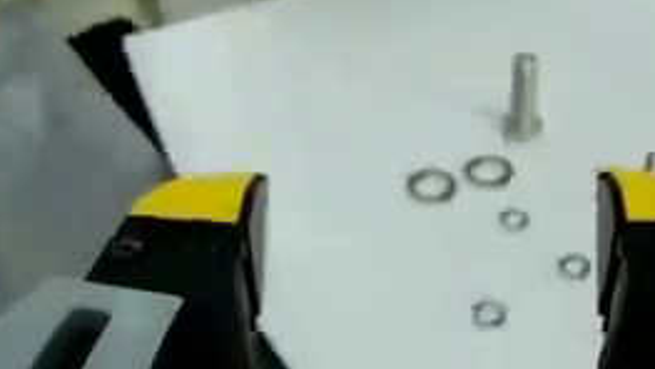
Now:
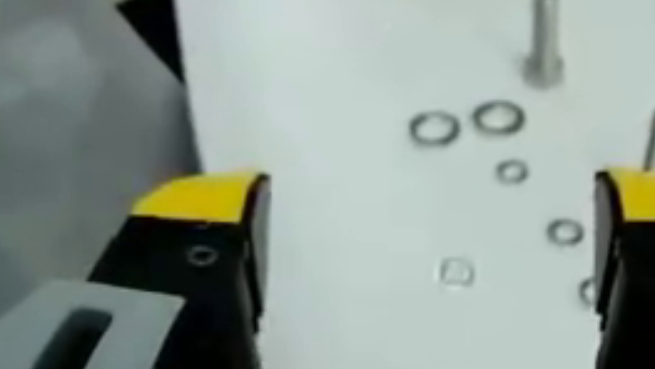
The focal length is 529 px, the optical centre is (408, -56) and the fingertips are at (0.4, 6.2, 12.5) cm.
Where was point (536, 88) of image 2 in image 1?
[517, 143]
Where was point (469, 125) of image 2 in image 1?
[463, 180]
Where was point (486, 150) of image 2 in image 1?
[483, 202]
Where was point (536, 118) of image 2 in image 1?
[522, 170]
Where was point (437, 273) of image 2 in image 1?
[456, 316]
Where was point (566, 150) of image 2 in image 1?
[556, 197]
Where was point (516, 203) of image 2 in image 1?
[519, 248]
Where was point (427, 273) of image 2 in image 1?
[443, 319]
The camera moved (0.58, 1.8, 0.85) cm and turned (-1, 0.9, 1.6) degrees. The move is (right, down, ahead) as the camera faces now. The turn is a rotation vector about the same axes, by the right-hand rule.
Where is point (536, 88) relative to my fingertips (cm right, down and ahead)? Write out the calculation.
Same point in image 1: (517, 143)
Lens distortion: too large to triangulate
Depth ~ 35.0 cm
Right of the camera ~ 8.9 cm
Down from the camera ~ 10.0 cm
From the fingertips = (right, down, depth) - fingertips = (8.9, 10.0, 35.0) - (0.4, 6.2, 12.5) = (8.5, 3.8, 22.5) cm
If I closed now, would that point be between the fingertips? no
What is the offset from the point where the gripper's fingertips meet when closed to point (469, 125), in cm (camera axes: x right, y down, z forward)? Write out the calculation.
Same point in image 1: (463, 180)
Lens distortion: too large to triangulate
Depth ~ 32.2 cm
Right of the camera ~ 3.9 cm
Down from the camera ~ 11.6 cm
From the fingertips = (right, down, depth) - fingertips = (3.9, 11.6, 32.2) - (0.4, 6.2, 12.5) = (3.5, 5.4, 19.7) cm
If I closed now, would that point be between the fingertips? no
